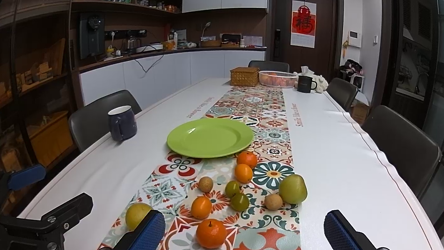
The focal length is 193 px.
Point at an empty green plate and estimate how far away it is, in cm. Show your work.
Position in the image: (210, 138)
Opposite edges: (167, 138), (254, 138)
Size in pixels = 254 - 167 = 87 px
Real size: about 22.1 cm
Distance from the camera = focal length * real size / size in pixels = 193 * 22.1 / 87 = 49.0 cm
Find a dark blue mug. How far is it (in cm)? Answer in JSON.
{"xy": [122, 123], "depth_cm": 46.8}
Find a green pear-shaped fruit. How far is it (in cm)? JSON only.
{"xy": [293, 189], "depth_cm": 28.7}
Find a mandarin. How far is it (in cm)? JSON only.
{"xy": [211, 233], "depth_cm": 22.2}
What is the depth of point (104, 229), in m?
0.233
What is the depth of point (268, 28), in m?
2.029
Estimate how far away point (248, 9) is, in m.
1.778
